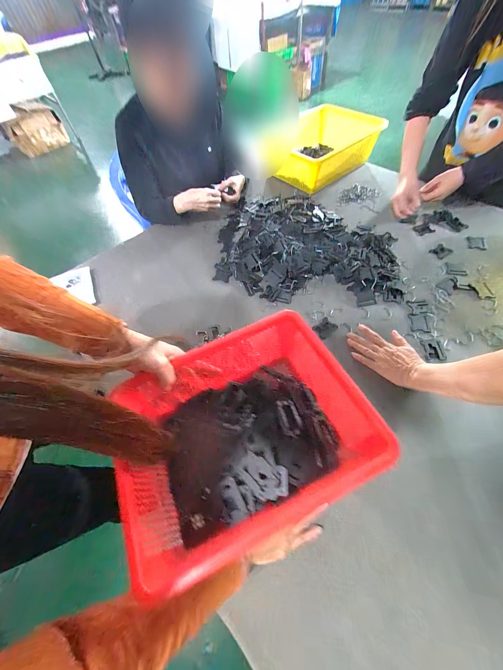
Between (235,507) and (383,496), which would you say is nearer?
(235,507)

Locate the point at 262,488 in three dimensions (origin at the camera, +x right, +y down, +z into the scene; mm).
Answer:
(14, 197, 318)

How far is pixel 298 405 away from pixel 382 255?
563 mm

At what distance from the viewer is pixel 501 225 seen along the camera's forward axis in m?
0.80

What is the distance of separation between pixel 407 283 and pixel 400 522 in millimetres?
545

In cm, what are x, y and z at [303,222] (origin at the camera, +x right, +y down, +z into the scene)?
(16.8, -36.7, 80.9)

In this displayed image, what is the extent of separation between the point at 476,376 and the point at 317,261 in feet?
1.51

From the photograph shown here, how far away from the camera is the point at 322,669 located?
1.068 ft

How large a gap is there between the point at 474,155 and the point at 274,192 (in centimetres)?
65.5

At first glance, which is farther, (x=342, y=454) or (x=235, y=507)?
(x=342, y=454)

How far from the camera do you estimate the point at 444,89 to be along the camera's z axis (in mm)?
747

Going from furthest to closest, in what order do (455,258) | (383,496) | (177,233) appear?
1. (177,233)
2. (455,258)
3. (383,496)

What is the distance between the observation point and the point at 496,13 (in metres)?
0.57

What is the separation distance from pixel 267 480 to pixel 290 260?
554 mm

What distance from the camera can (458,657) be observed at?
0.993 ft

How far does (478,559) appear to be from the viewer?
359 millimetres

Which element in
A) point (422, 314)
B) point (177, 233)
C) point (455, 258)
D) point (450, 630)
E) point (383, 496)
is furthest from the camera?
point (177, 233)

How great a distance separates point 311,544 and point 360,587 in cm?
8.0

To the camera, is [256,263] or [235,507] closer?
[235,507]

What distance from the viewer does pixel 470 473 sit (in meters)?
0.42

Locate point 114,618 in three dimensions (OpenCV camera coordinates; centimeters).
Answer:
(-13.9, 28.7, 25.2)

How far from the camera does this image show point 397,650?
32.0 centimetres

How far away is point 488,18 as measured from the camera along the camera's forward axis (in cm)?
58.6
